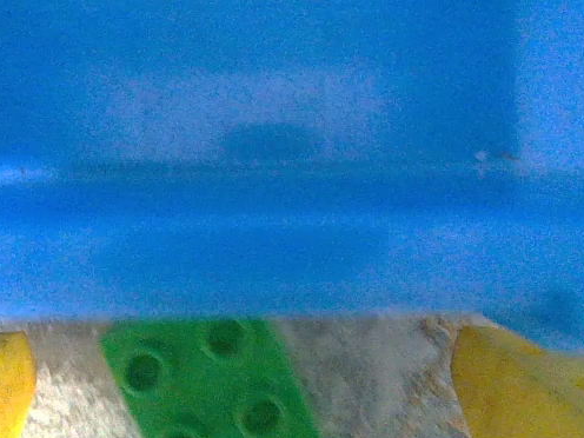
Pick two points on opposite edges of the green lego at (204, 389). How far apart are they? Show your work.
Real size ≈ 4.1 cm
Endpoints: (119, 389), (302, 389)
Apparent size = 302 - 119 = 183 px
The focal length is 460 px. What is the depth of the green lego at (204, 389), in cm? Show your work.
Distance = focal length * real size / apparent size = 460 * 4.1 / 183 = 10.3 cm
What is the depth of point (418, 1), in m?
0.099
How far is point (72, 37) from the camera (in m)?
0.100
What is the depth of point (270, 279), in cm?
4.8
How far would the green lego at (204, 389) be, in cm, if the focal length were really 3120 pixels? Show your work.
Distance = focal length * real size / apparent size = 3120 * 4.1 / 183 = 69.9 cm
